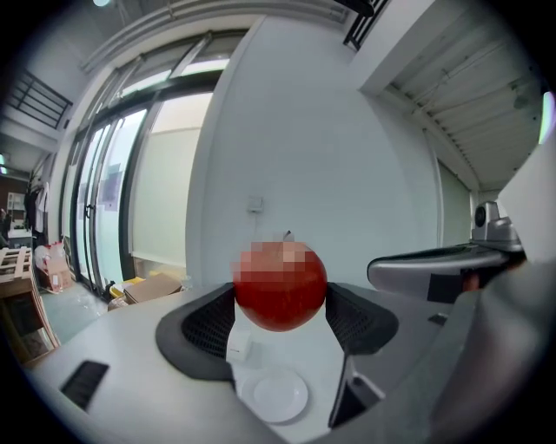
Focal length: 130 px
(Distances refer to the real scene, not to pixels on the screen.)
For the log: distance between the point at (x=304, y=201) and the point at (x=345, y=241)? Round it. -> 34 centimeters.
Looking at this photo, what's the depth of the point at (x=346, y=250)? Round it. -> 72 centimeters.
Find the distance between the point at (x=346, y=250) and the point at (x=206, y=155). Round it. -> 97 centimeters.
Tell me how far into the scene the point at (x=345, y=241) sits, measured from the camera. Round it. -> 72 centimeters.
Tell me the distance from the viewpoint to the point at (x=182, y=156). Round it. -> 91 centimeters.
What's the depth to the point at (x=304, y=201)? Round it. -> 70 centimeters.
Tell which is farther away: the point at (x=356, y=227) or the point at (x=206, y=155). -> The point at (x=356, y=227).
